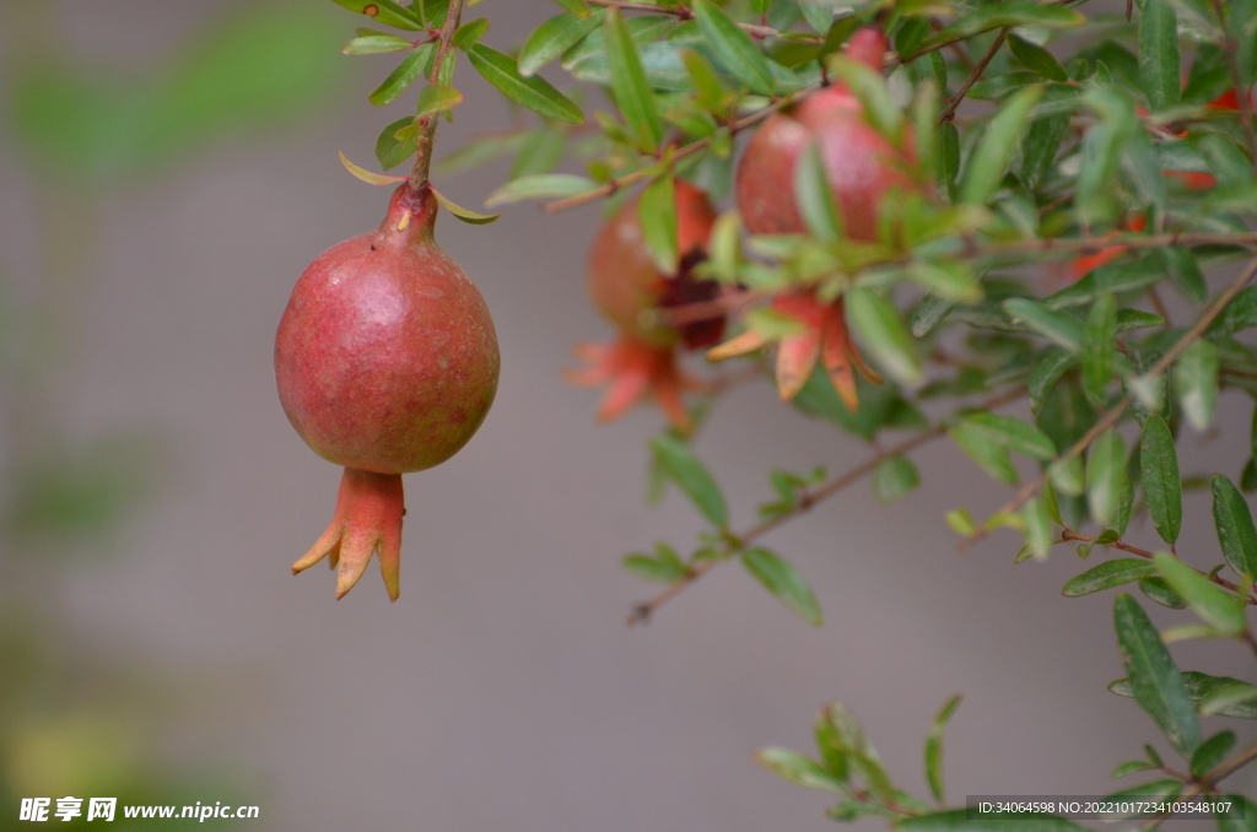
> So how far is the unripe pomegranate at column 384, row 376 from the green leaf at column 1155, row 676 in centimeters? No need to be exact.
14
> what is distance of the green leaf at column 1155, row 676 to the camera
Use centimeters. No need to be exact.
21
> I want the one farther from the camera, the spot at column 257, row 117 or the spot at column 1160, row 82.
spot at column 257, row 117
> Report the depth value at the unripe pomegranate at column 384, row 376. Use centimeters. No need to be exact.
21
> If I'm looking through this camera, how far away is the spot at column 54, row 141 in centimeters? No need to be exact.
31
